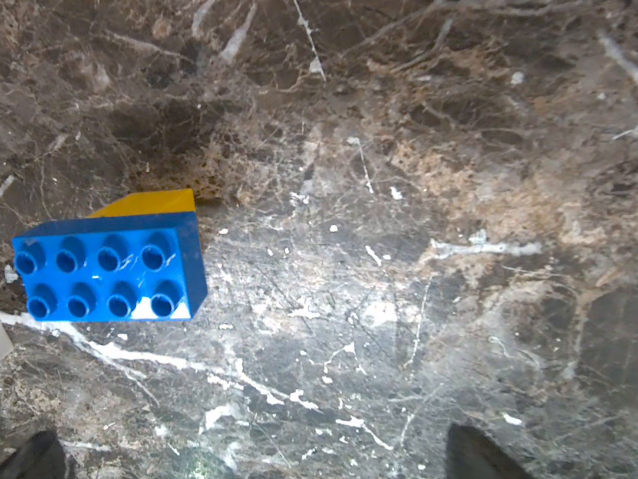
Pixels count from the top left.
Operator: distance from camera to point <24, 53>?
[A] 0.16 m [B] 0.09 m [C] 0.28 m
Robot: A
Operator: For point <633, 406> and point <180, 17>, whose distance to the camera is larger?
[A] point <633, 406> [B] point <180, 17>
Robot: A
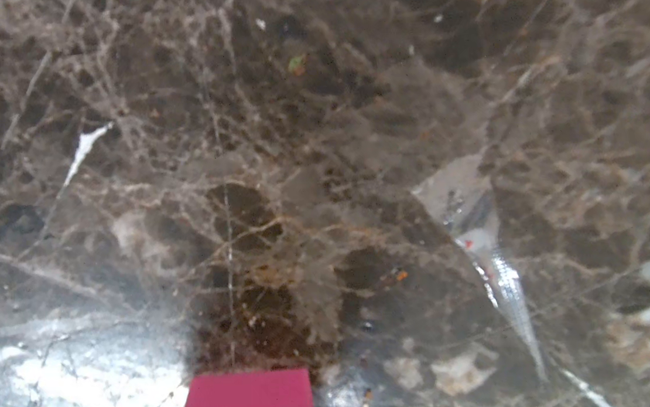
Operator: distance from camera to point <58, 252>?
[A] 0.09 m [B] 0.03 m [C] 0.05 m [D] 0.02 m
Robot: A
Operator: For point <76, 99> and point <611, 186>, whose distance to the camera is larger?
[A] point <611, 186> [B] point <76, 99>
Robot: A
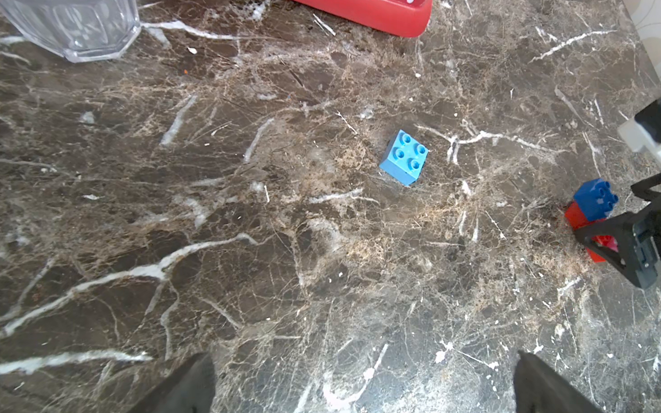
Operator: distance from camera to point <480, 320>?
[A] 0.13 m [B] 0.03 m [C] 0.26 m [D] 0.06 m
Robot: C
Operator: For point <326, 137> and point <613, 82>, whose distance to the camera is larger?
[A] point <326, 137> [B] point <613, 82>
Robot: B
